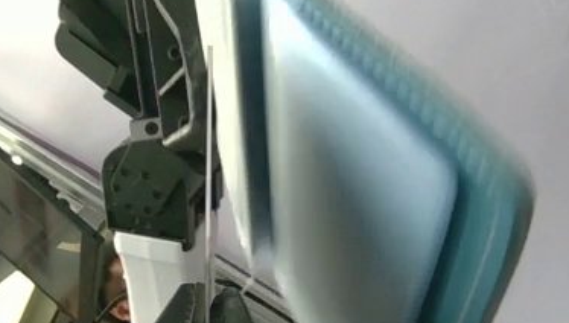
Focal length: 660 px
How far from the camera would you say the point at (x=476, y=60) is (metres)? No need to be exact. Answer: 0.66
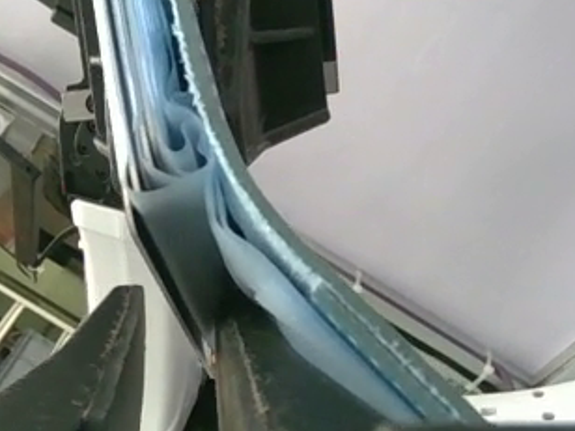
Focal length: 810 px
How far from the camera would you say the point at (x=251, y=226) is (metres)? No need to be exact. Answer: 0.14
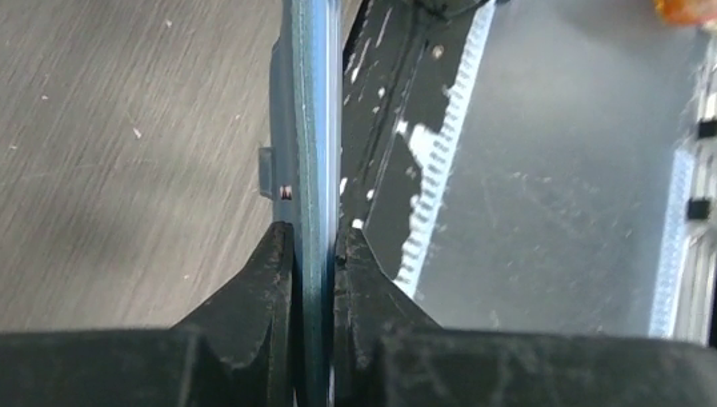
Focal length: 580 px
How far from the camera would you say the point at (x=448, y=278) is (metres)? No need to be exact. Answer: 0.50
